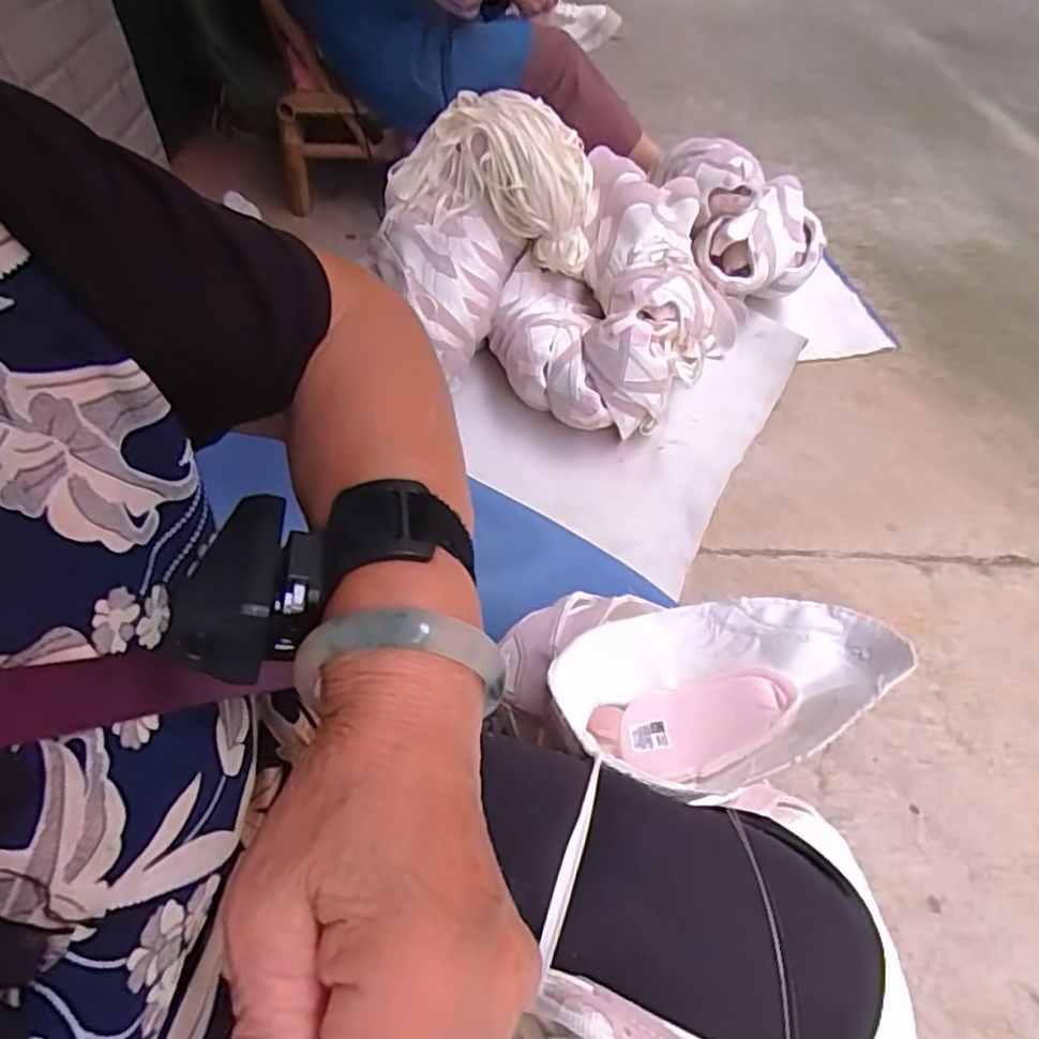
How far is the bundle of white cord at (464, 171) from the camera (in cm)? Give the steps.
Opposite edges: (388, 175), (589, 247)
True size ≈ 32.7 cm
Size in pixels = √((589 − 388)² + (247 − 175)²) = 214 px
Focal length ≈ 720 px
Depth = focal length × true size / size in pixels = 720 × 32.7 / 214 = 110.0 cm
